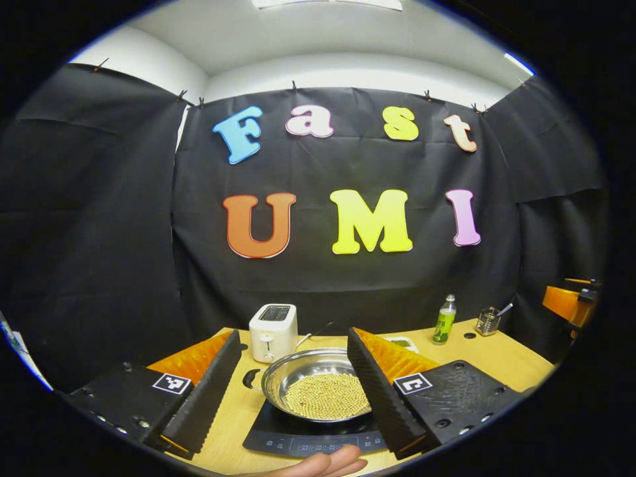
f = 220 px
> distance from camera to the steel pot near (x=301, y=366)? Round it.
15 in.
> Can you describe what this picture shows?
A fisheye view past two gripper jaws shows a wooden table with a metal pan of small yellowish pieces on a black cooktop, a white toaster and a green bottle, in front of a black curtain with colorful letters.
> closer to camera: the white toaster near (x=273, y=330) or pixel (x=305, y=287)?
The white toaster near (x=273, y=330).
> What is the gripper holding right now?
Nothing that can be seen
> How far is pixel (x=299, y=338) from where the picture was taken? Round it.
28 in.
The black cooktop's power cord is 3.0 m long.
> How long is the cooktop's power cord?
3.0 m
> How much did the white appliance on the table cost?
The photo doesn't show its price, so I can't tell.
